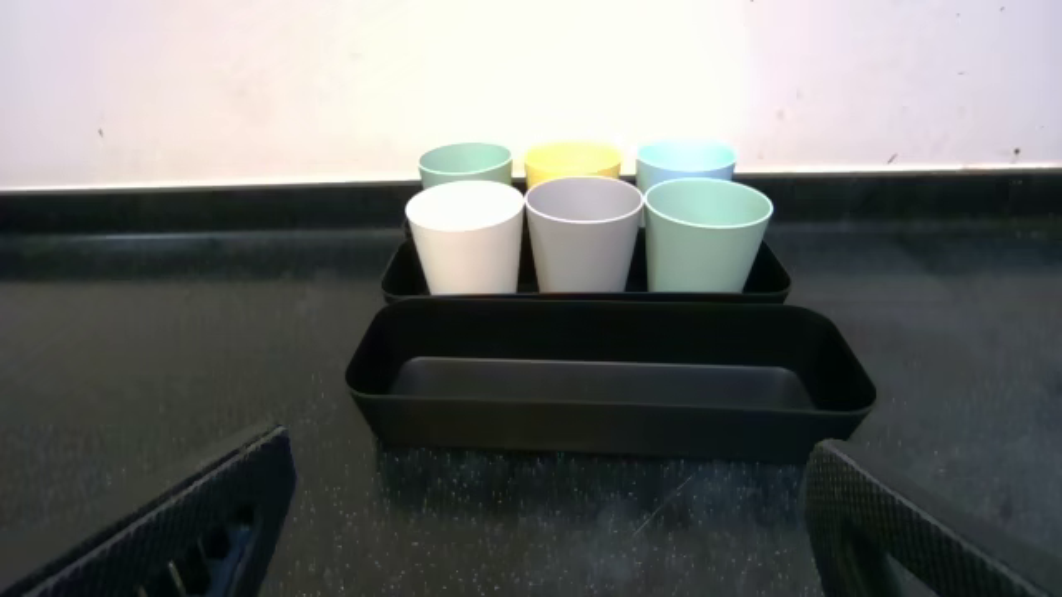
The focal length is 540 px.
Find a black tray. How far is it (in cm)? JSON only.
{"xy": [706, 380], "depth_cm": 32.0}
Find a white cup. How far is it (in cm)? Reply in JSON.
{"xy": [467, 213], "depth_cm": 36.3}
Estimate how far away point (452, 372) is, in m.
0.340
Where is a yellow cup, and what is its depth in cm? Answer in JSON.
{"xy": [561, 160], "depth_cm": 42.0}
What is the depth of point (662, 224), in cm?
31.7
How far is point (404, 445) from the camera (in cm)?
28.7
